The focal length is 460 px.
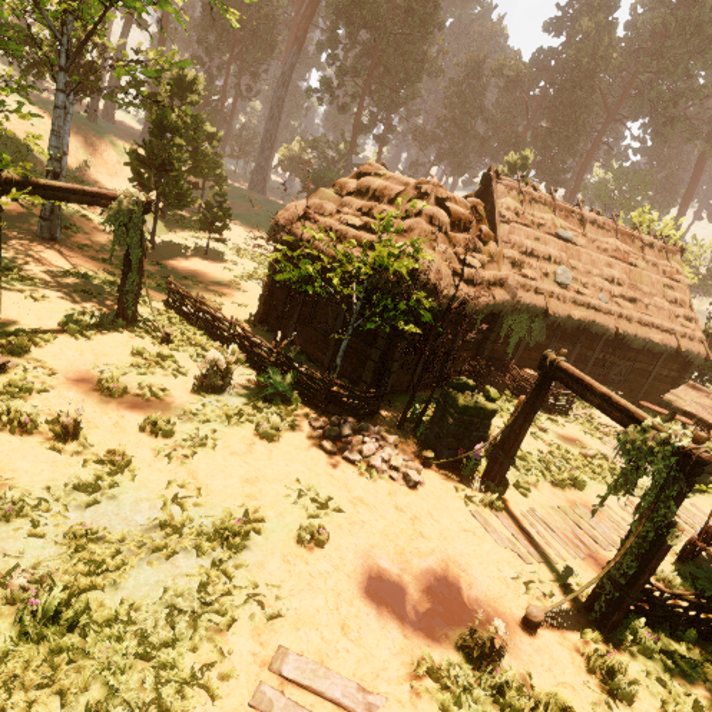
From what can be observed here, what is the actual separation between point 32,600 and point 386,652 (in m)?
4.34

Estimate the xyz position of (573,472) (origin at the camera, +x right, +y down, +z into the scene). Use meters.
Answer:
(6.08, 3.25, 12.71)

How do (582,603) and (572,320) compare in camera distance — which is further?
(572,320)

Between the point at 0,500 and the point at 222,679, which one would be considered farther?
the point at 0,500

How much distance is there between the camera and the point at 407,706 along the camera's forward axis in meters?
5.45

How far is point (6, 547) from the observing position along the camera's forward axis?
5.79 metres

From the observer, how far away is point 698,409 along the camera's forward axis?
49.6 ft

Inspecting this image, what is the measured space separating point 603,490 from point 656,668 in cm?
607

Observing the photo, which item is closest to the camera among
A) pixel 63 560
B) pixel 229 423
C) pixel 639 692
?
pixel 63 560

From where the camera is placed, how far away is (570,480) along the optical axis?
12.5 metres

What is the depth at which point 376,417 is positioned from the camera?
12.7 metres

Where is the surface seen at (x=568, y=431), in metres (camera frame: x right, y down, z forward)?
(7.61, 2.74, 16.34)

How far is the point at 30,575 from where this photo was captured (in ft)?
18.2

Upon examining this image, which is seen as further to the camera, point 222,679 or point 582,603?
point 582,603

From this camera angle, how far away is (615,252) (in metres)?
22.0

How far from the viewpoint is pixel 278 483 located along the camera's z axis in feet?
28.7

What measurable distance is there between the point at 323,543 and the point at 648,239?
23730mm

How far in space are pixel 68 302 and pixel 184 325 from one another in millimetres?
3207

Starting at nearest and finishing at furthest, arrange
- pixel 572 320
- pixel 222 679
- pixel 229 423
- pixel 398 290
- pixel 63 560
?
pixel 222 679
pixel 63 560
pixel 229 423
pixel 398 290
pixel 572 320

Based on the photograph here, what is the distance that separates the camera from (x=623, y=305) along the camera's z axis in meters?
20.8

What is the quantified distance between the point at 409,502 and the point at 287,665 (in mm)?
4529

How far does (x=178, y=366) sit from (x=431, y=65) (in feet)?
177

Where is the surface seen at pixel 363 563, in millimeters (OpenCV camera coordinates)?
(124, 3432, 7539)
